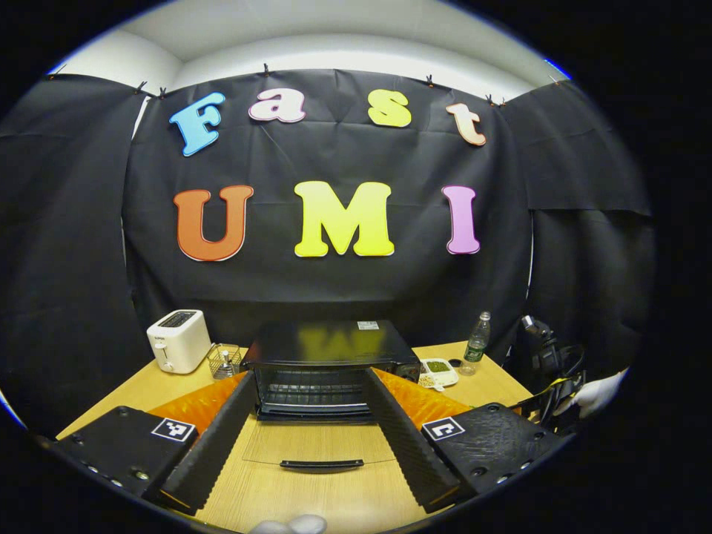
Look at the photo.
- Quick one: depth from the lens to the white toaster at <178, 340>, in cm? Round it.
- The camera is 43 cm from the white toaster at <178, 340>.
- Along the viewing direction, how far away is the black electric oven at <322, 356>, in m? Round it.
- It's about 0.38 m away.
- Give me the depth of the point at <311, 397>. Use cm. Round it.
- 43 cm from the camera.
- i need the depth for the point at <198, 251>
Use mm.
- 649 mm or so.
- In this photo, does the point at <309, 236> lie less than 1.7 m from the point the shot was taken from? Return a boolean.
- True
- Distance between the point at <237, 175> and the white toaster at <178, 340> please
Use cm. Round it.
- Looks like 60 cm.
